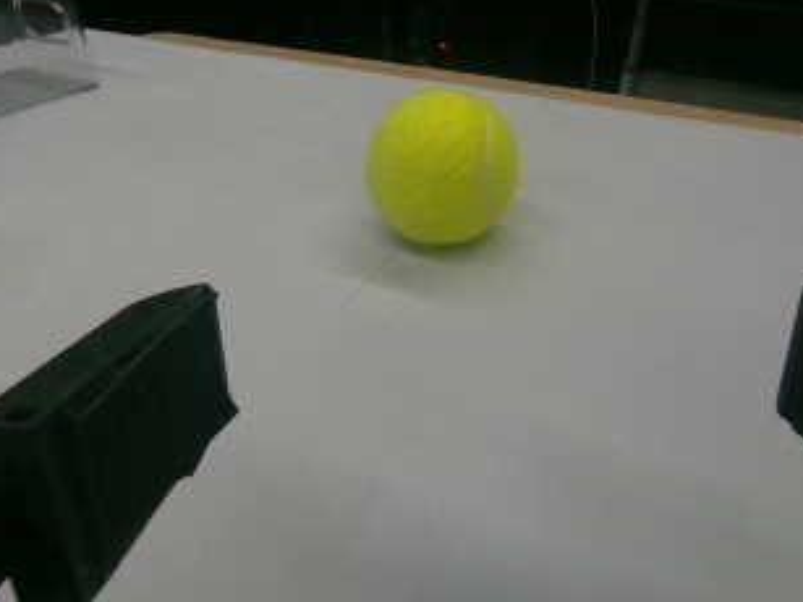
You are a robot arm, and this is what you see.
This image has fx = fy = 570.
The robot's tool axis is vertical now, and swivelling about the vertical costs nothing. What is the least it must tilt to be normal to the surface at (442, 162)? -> 66 degrees
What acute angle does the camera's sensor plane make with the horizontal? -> 52 degrees
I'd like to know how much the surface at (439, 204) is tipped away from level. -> 88 degrees
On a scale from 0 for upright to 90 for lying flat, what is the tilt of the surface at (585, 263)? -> 90 degrees
